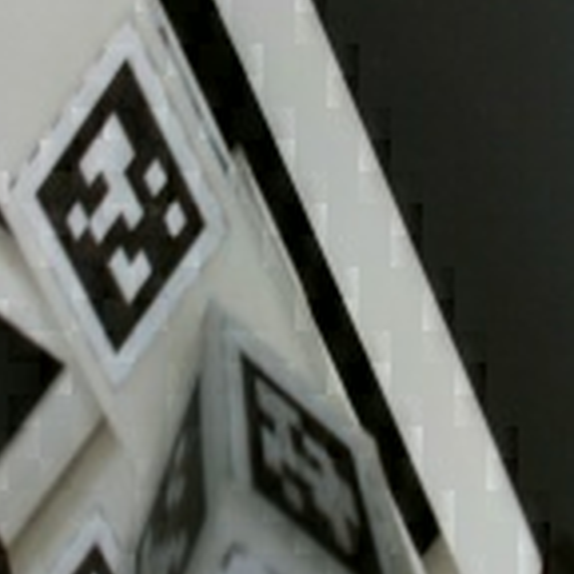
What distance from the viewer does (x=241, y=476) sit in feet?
0.24

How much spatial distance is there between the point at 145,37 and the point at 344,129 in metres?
0.09

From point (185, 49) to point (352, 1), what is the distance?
53 mm

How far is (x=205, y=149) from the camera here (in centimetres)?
10.3

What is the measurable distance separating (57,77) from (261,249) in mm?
37

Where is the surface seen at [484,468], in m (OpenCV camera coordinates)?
(0.058, 0.030, 0.194)

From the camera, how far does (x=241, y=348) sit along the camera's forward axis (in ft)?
0.30

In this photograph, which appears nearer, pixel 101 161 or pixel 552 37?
pixel 101 161

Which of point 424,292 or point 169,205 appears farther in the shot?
point 424,292

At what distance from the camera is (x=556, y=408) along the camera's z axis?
224 millimetres

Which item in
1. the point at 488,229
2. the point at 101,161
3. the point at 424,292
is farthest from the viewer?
the point at 488,229

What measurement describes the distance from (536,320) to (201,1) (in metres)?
0.12

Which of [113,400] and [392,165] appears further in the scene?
[392,165]

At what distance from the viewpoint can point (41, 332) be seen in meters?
0.11

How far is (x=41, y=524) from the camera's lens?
0.11m

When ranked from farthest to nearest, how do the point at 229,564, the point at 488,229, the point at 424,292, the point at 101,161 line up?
the point at 488,229 > the point at 424,292 > the point at 101,161 > the point at 229,564

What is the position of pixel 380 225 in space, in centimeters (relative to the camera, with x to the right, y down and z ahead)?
(2.6, -1.0, 18.1)

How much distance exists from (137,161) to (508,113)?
14.4 centimetres

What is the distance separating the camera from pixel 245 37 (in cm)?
17.0

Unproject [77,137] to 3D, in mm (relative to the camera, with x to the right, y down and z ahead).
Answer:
(-34, -14, 100)

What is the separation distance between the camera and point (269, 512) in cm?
7.2

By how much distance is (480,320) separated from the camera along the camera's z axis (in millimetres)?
216

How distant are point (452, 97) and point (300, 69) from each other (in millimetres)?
58
